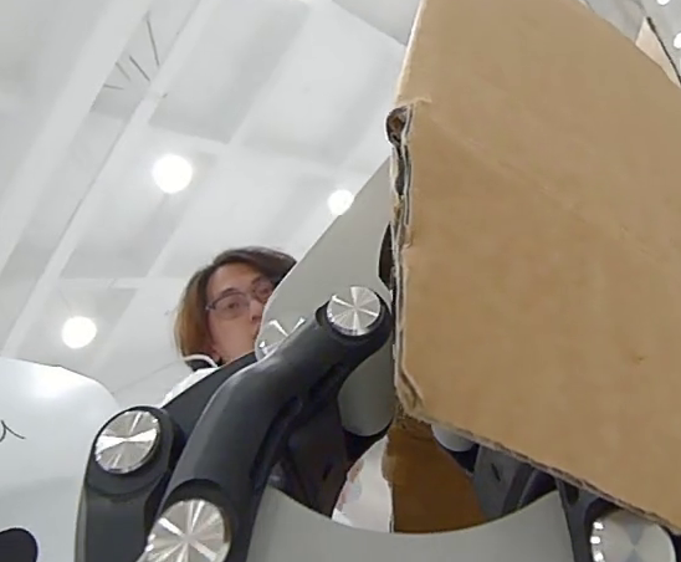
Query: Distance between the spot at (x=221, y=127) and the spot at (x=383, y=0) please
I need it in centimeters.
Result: Around 158 cm
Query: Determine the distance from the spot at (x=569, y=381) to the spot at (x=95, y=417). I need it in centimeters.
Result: Around 38 cm
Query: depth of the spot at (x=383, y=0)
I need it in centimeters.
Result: Around 443 cm
